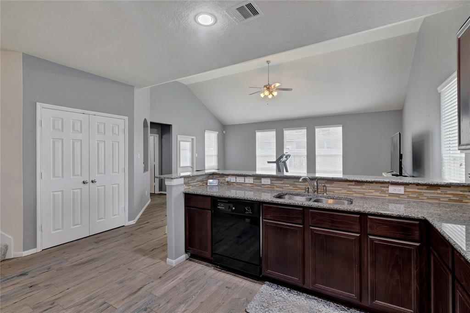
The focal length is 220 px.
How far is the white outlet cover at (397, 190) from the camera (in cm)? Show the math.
Edges: (388, 189), (404, 190)
Physical span ~ 16.1 cm
Span in the image = sqrt((404 - 388)**2 + (190 - 189)**2) = 16 px
Distance from the camera = focal length * physical span / span in the image = 220 * 16.1 / 16 = 221.4 cm
